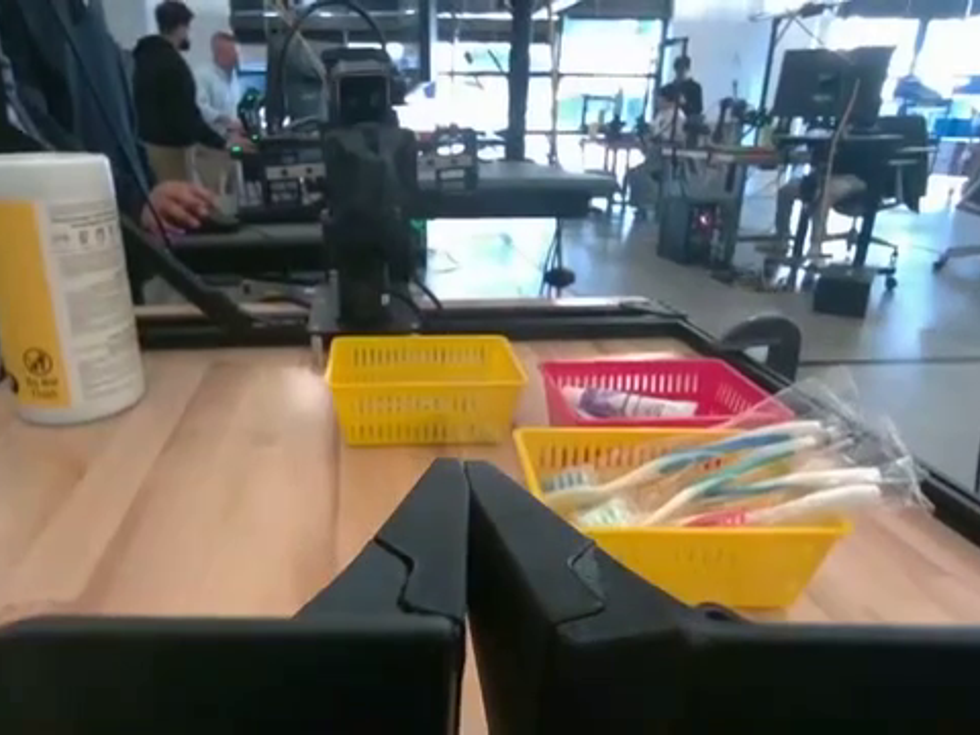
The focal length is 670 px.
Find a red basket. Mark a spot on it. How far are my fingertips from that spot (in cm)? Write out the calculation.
Where the fingertips would meet: at (472, 484), depth: about 10.9 cm
Red basket: at (703, 380), depth: about 53.9 cm
Ahead = object depth - fingertip depth = 53.9 - 10.9 = 43.0 cm
Right of the fingertips: about 23.0 cm
Down from the fingertips: about -1.0 cm
Distance = sqrt(ahead^2 + right^2 + down^2) = sqrt(43.0^2 + 23.0^2 + (-1.0)^2) = 48.8 cm
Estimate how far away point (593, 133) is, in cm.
449.4
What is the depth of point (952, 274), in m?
4.64
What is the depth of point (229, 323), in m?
0.74
